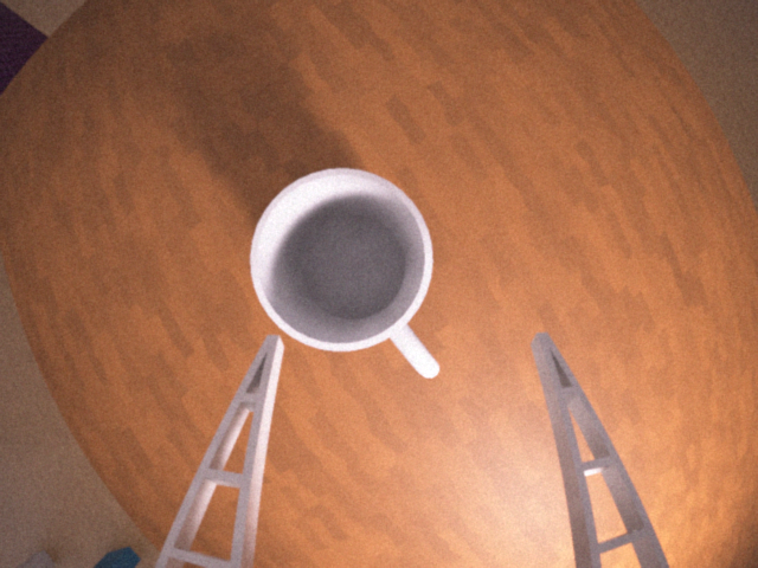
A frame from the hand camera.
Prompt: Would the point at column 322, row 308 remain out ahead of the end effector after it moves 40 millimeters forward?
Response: Yes

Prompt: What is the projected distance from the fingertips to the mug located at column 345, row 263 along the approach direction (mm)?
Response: 101 millimeters

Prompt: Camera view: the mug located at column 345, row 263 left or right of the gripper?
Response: Left

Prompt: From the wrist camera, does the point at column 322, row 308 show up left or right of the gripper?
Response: Left

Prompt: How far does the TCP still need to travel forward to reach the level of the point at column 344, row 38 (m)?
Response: 0.233 meters

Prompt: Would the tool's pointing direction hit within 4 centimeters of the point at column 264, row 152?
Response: No

